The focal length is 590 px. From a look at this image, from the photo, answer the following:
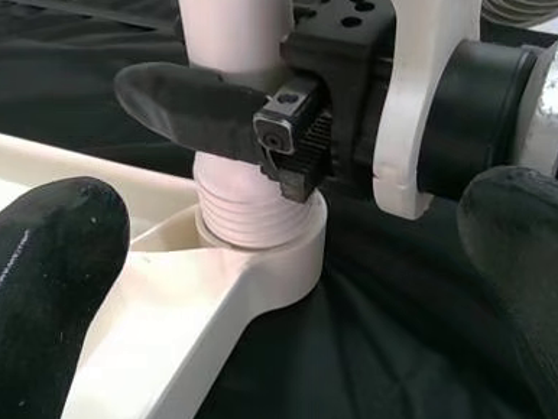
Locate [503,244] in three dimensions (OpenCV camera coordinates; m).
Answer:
(0.035, 0.005, 0.093)

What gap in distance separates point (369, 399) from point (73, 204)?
17.0 centimetres

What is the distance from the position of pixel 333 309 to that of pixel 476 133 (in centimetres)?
13.0

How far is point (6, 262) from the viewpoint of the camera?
67 mm

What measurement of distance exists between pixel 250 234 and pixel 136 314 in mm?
66

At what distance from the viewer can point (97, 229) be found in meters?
0.088

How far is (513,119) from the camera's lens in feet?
0.472

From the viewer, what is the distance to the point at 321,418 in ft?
0.719

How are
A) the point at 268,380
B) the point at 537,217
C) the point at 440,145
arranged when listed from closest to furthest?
the point at 537,217 < the point at 440,145 < the point at 268,380

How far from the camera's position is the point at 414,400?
0.223 metres

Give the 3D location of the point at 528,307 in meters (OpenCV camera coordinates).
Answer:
(0.035, 0.014, 0.087)

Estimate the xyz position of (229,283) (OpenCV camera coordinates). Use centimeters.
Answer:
(-2.0, 2.9, 23.4)

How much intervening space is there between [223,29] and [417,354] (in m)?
0.146

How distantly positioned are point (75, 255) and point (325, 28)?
104 mm

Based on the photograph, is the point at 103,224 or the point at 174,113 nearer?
the point at 103,224

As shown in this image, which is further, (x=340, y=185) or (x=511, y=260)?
(x=340, y=185)

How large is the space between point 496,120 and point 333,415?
0.417ft

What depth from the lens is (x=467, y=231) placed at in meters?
0.107

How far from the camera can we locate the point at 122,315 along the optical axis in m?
0.256

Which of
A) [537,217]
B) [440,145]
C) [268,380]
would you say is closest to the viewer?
[537,217]

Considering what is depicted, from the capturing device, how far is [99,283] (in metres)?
0.089

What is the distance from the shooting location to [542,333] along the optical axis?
3.29 inches
